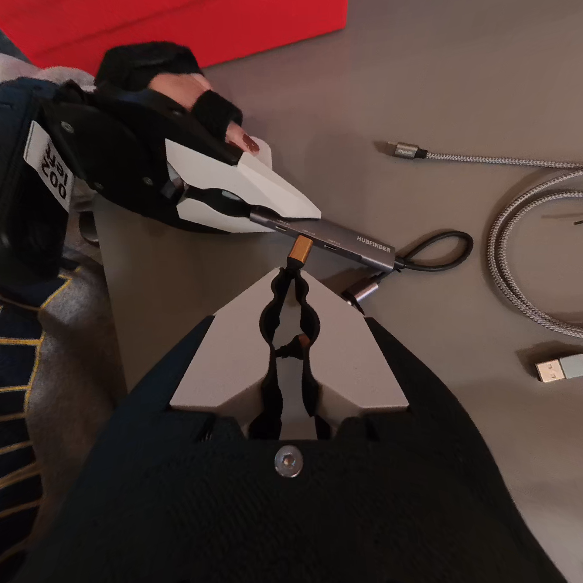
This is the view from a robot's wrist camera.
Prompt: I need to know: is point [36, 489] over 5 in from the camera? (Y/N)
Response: Y

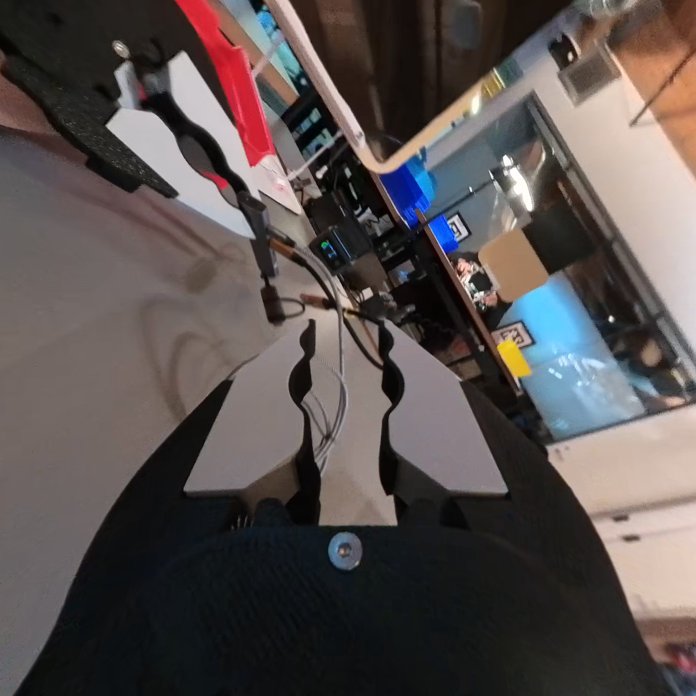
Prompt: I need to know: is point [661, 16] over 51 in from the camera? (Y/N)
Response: Y

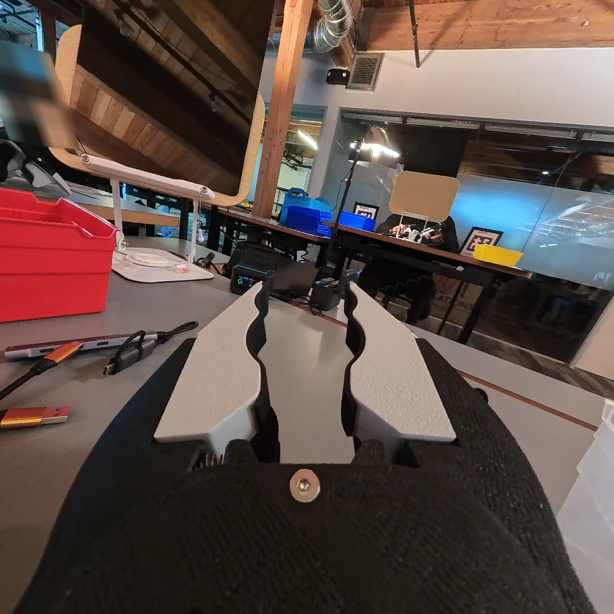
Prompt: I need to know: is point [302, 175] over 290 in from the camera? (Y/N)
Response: N

